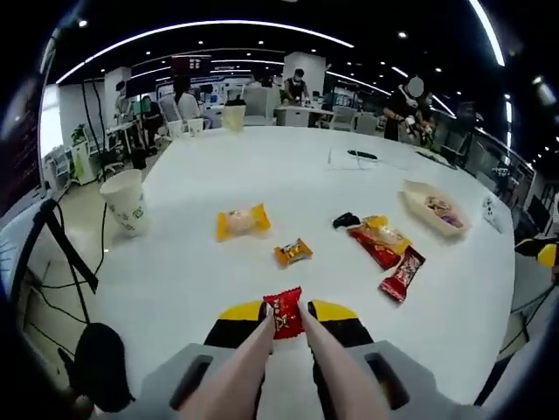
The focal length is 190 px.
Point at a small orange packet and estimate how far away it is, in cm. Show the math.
Pixel: (293, 251)
Opposite edges: (275, 259), (308, 246)
Size in pixels = √((308 − 275)² + (259 − 246)²) = 35 px
True size ≈ 4.2 cm
Distance = focal length × true size / size in pixels = 190 × 4.2 / 35 = 22.8 cm
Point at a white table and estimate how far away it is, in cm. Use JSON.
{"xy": [192, 280], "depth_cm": 17.5}
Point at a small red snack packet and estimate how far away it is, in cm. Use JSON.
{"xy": [283, 315], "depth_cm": 10.9}
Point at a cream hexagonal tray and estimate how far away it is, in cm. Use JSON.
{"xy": [419, 195], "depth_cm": 40.3}
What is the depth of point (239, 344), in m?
0.061
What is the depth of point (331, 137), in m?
0.831
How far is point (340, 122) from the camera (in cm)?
274.0
